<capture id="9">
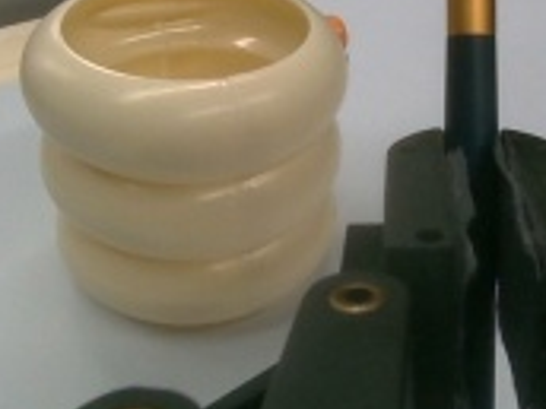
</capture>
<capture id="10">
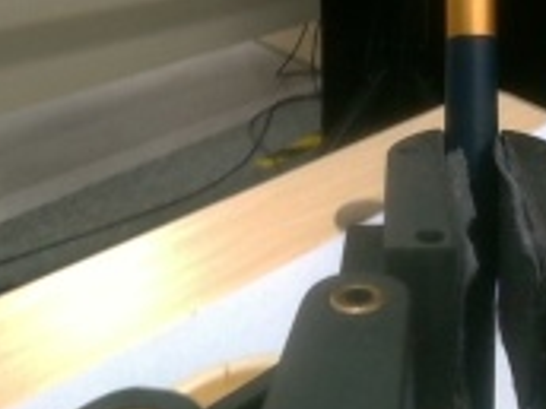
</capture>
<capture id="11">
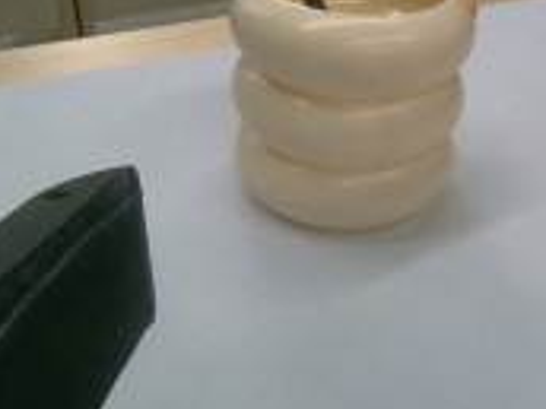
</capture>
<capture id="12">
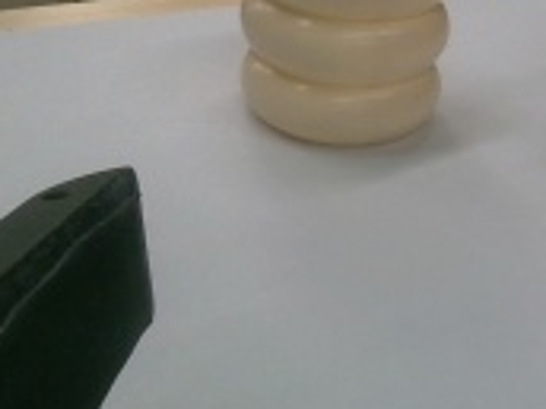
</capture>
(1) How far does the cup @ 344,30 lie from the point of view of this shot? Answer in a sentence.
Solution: In this image, the depth of the cup @ 344,30 is roughly 29.6 centimeters.
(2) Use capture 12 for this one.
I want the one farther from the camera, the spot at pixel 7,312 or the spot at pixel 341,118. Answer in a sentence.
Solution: Between the spot at pixel 7,312 and the spot at pixel 341,118, the object deeper in the scene is the spot at pixel 341,118.
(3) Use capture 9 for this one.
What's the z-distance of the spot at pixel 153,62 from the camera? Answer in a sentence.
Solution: The distance from the camera to the spot at pixel 153,62 is 27.3 centimeters.
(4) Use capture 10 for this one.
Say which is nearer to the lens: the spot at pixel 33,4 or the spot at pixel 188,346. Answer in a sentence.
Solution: Of the spot at pixel 33,4 and the spot at pixel 188,346, the lower depth value goes to the spot at pixel 188,346.
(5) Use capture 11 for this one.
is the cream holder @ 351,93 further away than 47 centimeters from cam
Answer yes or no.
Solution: No
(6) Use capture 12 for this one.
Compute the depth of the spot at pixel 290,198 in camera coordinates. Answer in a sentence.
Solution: The camera is separated from the spot at pixel 290,198 by 30.0 centimeters.
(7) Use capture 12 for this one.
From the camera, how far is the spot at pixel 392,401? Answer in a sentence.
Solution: The spot at pixel 392,401 is at a depth of 21.3 centimeters.
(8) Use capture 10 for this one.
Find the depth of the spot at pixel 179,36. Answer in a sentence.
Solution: Along the camera's viewing axis, the spot at pixel 179,36 is 164.5 centimeters out.
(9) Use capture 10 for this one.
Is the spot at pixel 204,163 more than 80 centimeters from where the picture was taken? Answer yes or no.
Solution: Yes
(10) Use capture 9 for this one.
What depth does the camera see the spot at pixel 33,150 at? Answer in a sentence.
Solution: As far as I can tell, the spot at pixel 33,150 is 33.9 centimeters from the camera.
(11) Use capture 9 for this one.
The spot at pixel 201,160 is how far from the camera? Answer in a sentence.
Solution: The distance between the camera and the spot at pixel 201,160 comes out to 20.5 centimeters.
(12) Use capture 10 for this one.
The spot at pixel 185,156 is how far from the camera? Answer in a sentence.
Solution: Relative to the camera, the spot at pixel 185,156 sits at a depth of 185.0 centimeters.
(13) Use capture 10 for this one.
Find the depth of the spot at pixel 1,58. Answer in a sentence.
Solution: In camera coordinates, the spot at pixel 1,58 has a depth of 141.0 centimeters.
